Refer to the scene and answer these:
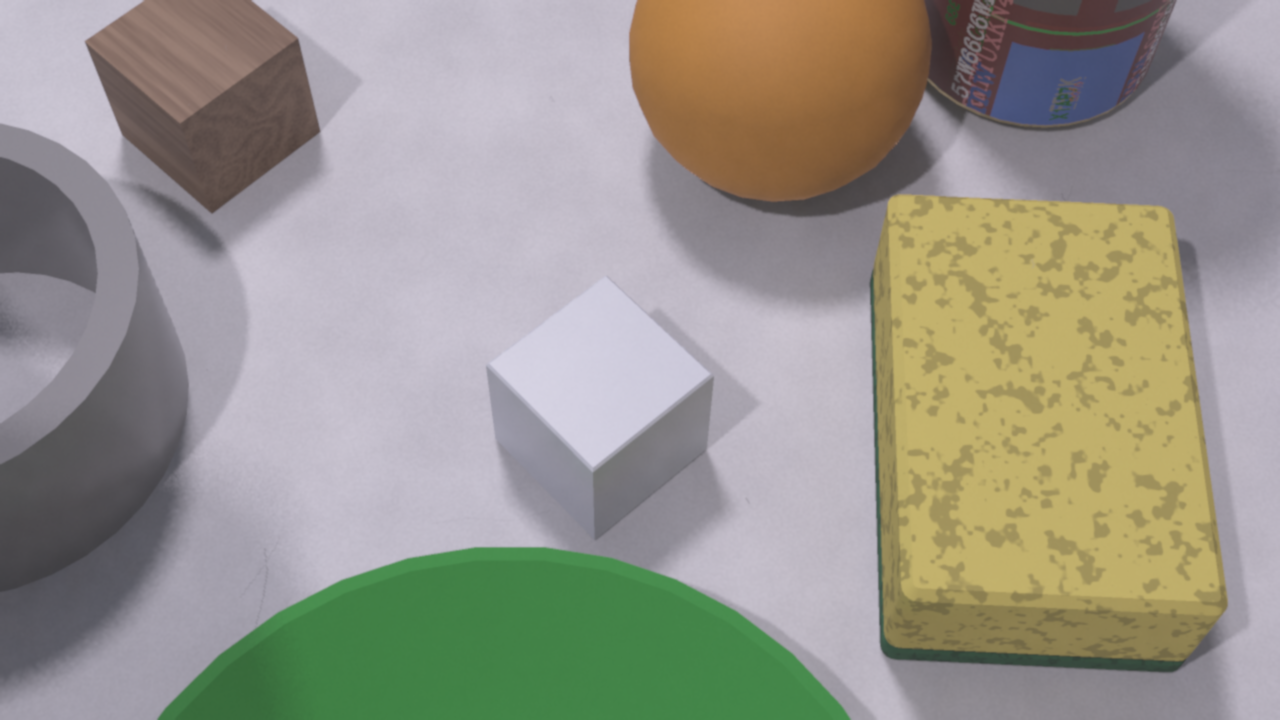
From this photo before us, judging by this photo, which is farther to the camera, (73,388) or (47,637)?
(47,637)

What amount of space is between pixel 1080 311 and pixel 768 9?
0.094 meters

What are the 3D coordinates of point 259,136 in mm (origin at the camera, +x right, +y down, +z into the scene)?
(-92, -54, 413)

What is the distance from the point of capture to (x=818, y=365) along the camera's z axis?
1.304 ft

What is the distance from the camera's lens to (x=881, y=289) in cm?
38.5

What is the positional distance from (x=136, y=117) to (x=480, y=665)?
6.40 inches

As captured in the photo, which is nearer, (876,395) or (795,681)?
(795,681)

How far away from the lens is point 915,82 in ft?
1.270

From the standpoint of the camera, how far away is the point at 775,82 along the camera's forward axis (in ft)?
1.216

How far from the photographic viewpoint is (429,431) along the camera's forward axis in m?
0.387

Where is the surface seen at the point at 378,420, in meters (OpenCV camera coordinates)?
(-0.060, 0.014, 0.389)

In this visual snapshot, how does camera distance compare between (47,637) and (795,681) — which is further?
(47,637)

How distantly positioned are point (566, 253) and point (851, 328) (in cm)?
7.1

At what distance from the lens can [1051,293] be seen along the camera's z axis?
1.204 ft

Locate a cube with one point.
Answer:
[600, 405]

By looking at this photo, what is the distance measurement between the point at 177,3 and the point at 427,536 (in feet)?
0.469

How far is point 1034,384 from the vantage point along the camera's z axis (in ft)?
1.166

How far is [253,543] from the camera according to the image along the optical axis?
372 mm
